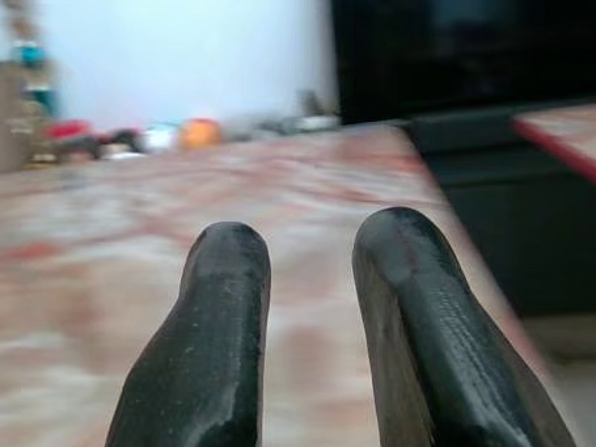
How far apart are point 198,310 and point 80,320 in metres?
0.379

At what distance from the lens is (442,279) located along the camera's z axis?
7.6 centimetres

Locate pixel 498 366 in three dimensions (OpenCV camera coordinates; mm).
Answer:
(23, 17, 62)

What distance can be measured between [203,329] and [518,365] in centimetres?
3.9

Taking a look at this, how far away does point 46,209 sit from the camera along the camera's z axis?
804mm

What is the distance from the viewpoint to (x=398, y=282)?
0.252 feet

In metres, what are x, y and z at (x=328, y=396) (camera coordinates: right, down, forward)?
(0.017, 0.097, 0.298)

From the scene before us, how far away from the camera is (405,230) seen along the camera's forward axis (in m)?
0.093

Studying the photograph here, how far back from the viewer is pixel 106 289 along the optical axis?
0.460m

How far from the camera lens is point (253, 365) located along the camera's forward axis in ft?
0.210

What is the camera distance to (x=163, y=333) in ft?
0.226

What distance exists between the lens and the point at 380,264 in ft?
0.278

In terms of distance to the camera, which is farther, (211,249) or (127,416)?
(211,249)

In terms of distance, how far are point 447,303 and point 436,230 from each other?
2.9 cm

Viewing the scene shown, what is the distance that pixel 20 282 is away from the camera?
19.40 inches

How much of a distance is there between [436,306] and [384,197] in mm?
554

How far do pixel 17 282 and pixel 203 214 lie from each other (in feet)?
0.723

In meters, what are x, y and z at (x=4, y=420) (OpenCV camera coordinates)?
(-0.176, 0.118, 0.308)

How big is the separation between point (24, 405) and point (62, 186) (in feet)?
2.089
